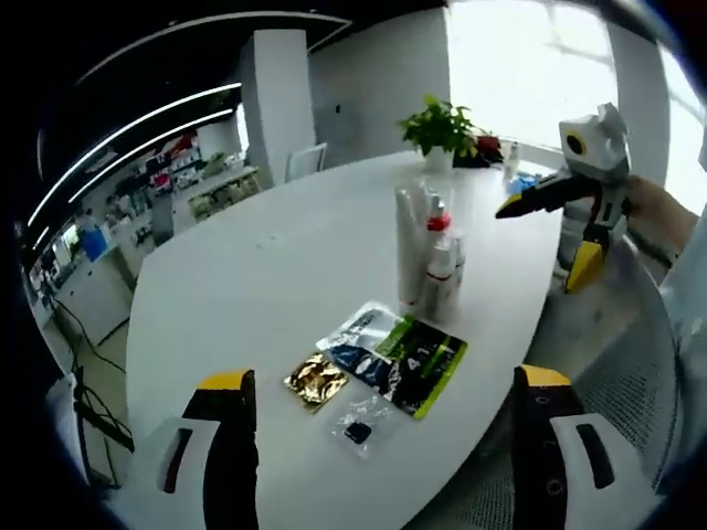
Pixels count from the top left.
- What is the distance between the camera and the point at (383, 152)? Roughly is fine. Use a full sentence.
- In camera coordinates, the point at (383, 152) has a depth of 262 centimetres.
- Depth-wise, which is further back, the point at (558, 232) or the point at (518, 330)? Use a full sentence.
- Looking at the point at (558, 232) and the point at (518, 330), the one further back is the point at (558, 232).
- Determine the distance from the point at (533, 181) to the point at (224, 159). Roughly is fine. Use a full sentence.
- Going straight from the point at (533, 181) to the point at (224, 159) covers 475 centimetres.
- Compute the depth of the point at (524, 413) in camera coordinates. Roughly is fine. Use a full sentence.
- Along the camera's viewing axis, the point at (524, 413) is 6 centimetres out.
